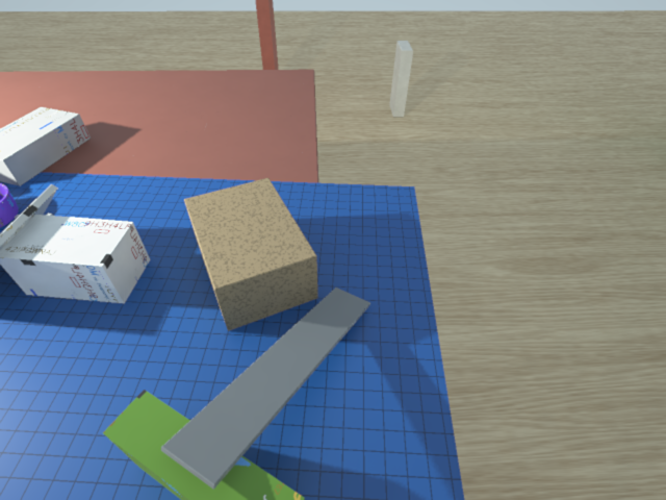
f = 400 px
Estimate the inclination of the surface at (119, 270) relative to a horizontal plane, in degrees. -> 90°
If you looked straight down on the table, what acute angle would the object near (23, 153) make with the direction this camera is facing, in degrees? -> 17°
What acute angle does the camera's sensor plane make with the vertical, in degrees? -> 45°
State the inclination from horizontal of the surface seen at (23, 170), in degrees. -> 90°
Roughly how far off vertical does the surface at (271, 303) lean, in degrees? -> 0°
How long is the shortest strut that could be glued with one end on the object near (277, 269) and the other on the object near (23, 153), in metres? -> 0.292 meters
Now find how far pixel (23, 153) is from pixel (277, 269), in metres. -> 0.444 meters
